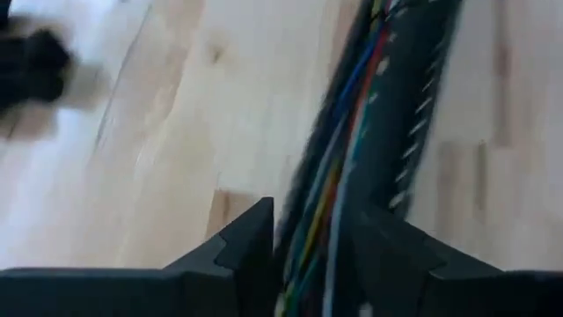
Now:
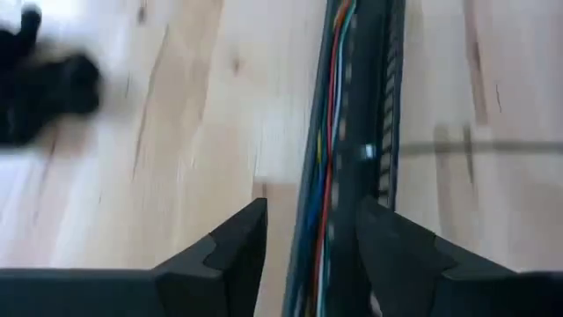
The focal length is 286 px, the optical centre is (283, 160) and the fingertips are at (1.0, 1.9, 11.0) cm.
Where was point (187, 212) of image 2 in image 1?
[140, 217]
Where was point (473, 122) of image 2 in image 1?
[490, 143]
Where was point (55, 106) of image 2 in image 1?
[20, 87]
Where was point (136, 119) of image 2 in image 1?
[101, 107]
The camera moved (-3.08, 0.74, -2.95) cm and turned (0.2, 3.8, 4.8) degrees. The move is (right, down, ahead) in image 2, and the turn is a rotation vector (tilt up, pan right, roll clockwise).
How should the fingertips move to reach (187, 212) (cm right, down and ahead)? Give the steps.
Same point in image 1: (140, 217)
Lens distortion: small
With the camera's turn undone = (140, 217) rotated by (-0.2, -3.8, -4.8) degrees = (121, 233)
Parallax in x = 121 - 187 = -66 px
Pixels from centre = 121 - 283 = -162 px
Depth = (focal length × move right - pixels from centre × move ahead) / parallax = (286 × (-3.08) - (-162) × (-2.95)) / (-66) = (-880.88 - 477.9) / (-66) = -1358.78 / (-66) = 20.6 cm
Right of the camera = (x - centre x) × depth / focal length = (187 - 283) × 20.6 / 286 = -6.9 cm
Down from the camera = (y - centre y) × depth / focal length = (212 - 160) × 20.6 / 286 = 3.7 cm
Offset = (right, down, depth) - fingertips = (-6.9, 3.7, 20.6) - (1.0, 1.9, 11.0) = (-7.9, 1.8, 9.6) cm
Between the fingers? no
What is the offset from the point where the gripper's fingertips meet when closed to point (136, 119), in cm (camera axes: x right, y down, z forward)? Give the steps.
Same point in image 1: (101, 107)
Lens distortion: small
With the camera's turn undone = (101, 107) rotated by (-0.2, -3.8, -4.8) degrees = (69, 123)
Parallax in x = 69 - 136 = -67 px
Pixels from centre = 69 - 283 = -214 px
Depth = (focal length × move right - pixels from centre × move ahead) / parallax = (286 × (-3.08) - (-214) × (-2.95)) / (-67) = (-880.88 - 631.3) / (-67) = -1512.18 / (-67) = 22.6 cm
Right of the camera ≈ -11.8 cm
Down from the camera ≈ -3.3 cm
Offset = (right, down, depth) - fingertips = (-11.8, -3.3, 22.6) - (1.0, 1.9, 11.0) = (-12.8, -5.2, 11.6) cm
Between the fingers? no
